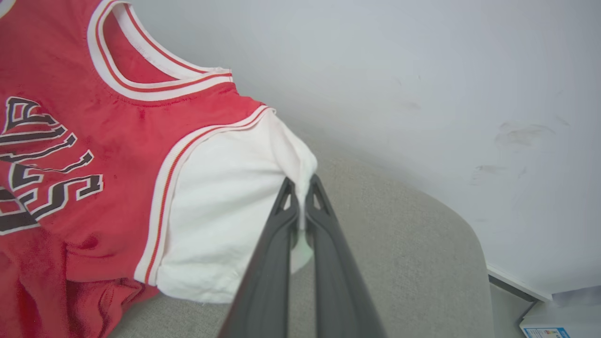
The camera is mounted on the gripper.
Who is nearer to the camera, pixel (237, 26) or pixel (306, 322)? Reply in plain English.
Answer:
When pixel (237, 26) and pixel (306, 322) are compared by distance to the camera, the closer is pixel (306, 322).
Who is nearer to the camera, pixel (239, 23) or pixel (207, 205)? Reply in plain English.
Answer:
When pixel (239, 23) and pixel (207, 205) are compared by distance to the camera, the closer is pixel (207, 205).
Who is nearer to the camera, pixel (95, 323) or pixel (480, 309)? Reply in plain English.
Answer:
When pixel (95, 323) and pixel (480, 309) are compared by distance to the camera, the closer is pixel (95, 323).
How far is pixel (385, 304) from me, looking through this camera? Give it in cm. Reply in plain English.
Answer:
Pixel (385, 304) sits 25.7 centimetres from the camera.
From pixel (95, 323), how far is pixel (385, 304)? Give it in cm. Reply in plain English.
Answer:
distance from pixel (95, 323) to pixel (385, 304) is roughly 27.6 centimetres
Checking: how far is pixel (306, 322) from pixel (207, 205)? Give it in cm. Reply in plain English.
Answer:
Pixel (306, 322) and pixel (207, 205) are 17.4 centimetres apart.
